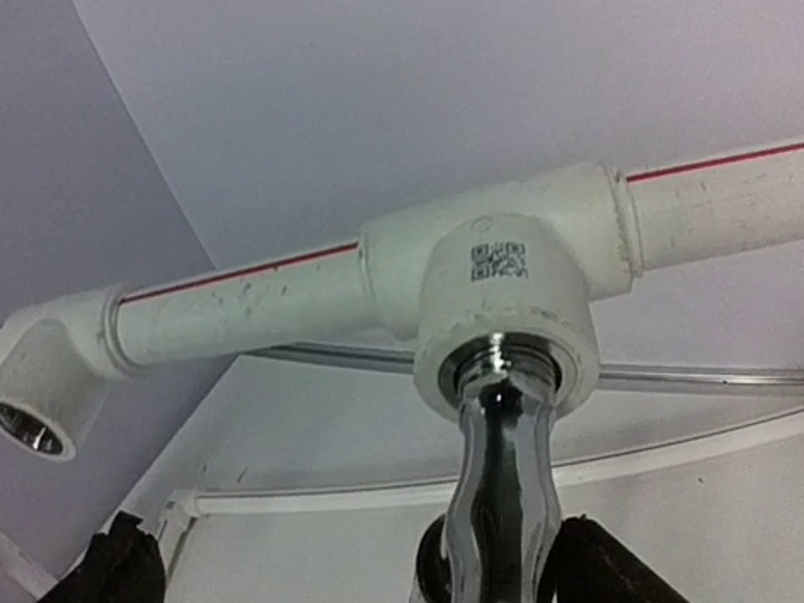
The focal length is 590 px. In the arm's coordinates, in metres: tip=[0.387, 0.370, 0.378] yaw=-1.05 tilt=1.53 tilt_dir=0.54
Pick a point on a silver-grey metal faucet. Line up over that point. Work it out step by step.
Silver-grey metal faucet: at (506, 486)
Going straight down, the gripper lands: below the picture
Gap right in the picture ≈ 0.027 m
Gap up in the picture ≈ 0.001 m
Picture right, in the arm's axes = (cos(yaw), sin(yaw)) = (cos(-1.05), sin(-1.05)) = (0.498, -0.867)
Picture up, in the arm's axes = (-sin(yaw), cos(yaw)) = (0.867, 0.498)
Move = gap right × picture right + gap up × picture up = 0.027 × (0.498, -0.867) + 0.001 × (0.867, 0.498) = (0.014, -0.023) m
Goal = tip + move = (0.387, 0.370) + (0.014, -0.023) = (0.401, 0.347) m
Distance to move = √(0.014² + (-0.023)²) = 0.027 m
Lined up to begin with (within 0.02 m)? 0.027 ≥ 0.02, so no
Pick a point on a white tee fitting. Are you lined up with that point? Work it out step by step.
White tee fitting: at (494, 271)
Going straight down, the gripper lands: below the picture
Gap right in the picture ≈ 0.037 m
Gap up in the picture ≈ 0.044 m
Picture right, in the arm's axes = (cos(yaw), sin(yaw)) = (cos(-1.05), sin(-1.05)) = (0.498, -0.867)
Picture up, in the arm's axes = (-sin(yaw), cos(yaw)) = (0.867, 0.498)
Move = gap right × picture right + gap up × picture up = 0.037 × (0.498, -0.867) + 0.044 × (0.867, 0.498) = (0.057, -0.010) m
Goal = tip + move = (0.387, 0.370) + (0.057, -0.010) = (0.444, 0.360) m
Distance to move = √(0.057² + (-0.010)²) = 0.058 m
Lined up (within 0.02 m)? 0.058 ≥ 0.02, so no
